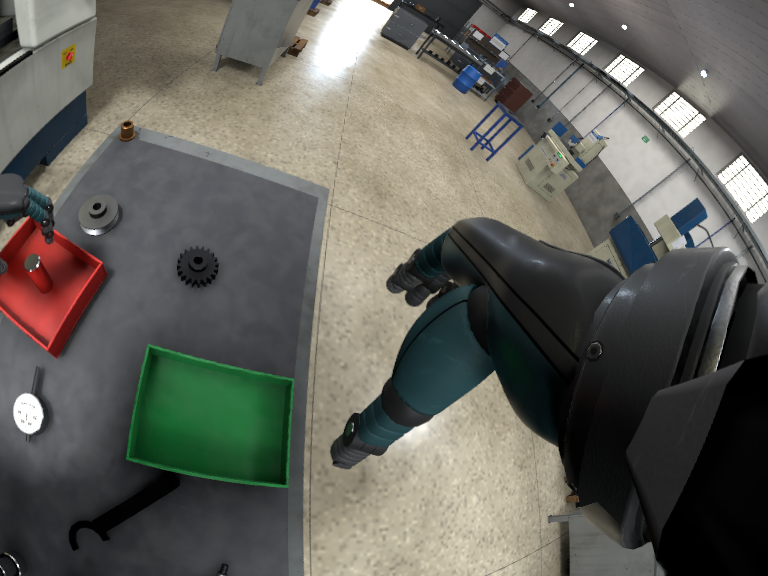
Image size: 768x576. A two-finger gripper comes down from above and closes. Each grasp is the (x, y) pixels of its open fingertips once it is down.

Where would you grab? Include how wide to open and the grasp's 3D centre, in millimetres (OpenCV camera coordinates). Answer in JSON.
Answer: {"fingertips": [[27, 284], [50, 263]], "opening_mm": 50, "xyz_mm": [-507, -21, 263]}

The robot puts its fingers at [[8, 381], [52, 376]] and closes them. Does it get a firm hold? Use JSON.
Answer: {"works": false, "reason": "off_balance"}

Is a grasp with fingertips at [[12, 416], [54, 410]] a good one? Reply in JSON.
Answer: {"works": true}

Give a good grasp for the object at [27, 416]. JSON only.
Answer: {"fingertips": [[11, 414], [56, 409]]}

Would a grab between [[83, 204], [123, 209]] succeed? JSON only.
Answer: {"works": true}

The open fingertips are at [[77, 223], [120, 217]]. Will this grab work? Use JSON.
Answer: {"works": true}

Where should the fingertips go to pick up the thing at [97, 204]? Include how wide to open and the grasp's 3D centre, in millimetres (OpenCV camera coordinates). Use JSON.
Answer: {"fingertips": [[77, 223], [120, 208]], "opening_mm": 90, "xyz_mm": [-502, -127, 387]}

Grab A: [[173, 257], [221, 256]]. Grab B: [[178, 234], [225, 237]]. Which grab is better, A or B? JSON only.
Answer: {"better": "A", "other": "misses"}

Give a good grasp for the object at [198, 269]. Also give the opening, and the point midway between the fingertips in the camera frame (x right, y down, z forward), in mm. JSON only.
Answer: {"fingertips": [[172, 266], [223, 269]], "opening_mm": 90, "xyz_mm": [-310, -33, 465]}

